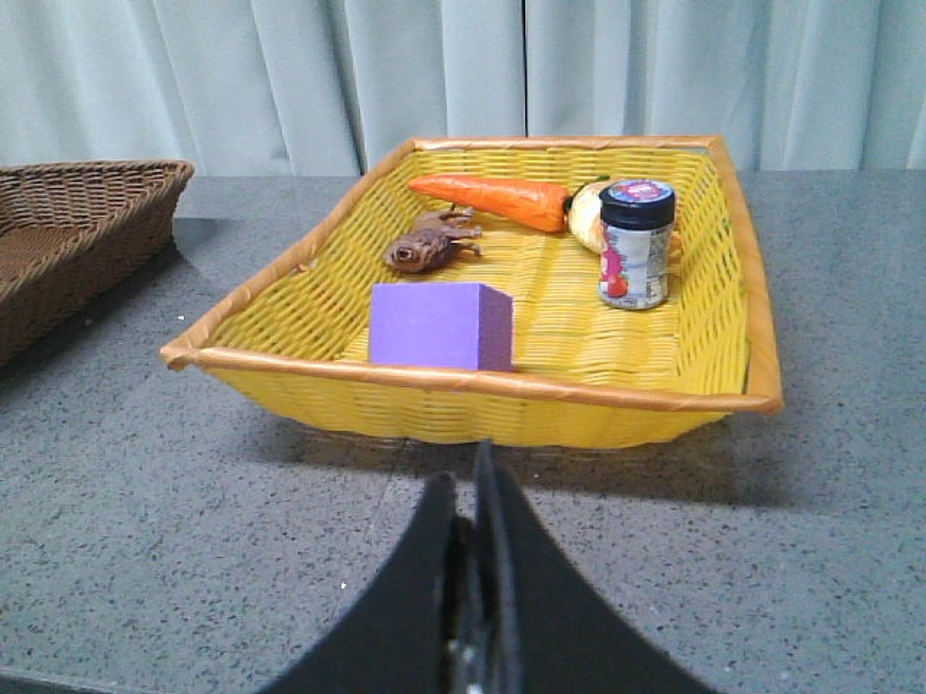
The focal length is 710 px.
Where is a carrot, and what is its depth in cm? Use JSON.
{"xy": [492, 203], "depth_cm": 60.4}
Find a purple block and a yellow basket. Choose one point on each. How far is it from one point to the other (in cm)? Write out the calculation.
Purple block: pixel (437, 326), depth ≈ 34.7 cm
Yellow basket: pixel (492, 392), depth ≈ 31.7 cm
Difference across the image ≈ 3.9 cm
Depth difference = 34.7 - 31.7 = 3.0 cm
Distance = sqrt(difference across the image^2 + depth difference^2) = sqrt(3.9^2 + 3.0^2) = 4.9 cm
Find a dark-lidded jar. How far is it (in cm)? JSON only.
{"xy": [637, 243], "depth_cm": 46.3}
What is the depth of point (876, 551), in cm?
31.2
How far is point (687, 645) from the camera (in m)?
0.280
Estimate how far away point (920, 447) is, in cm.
36.6
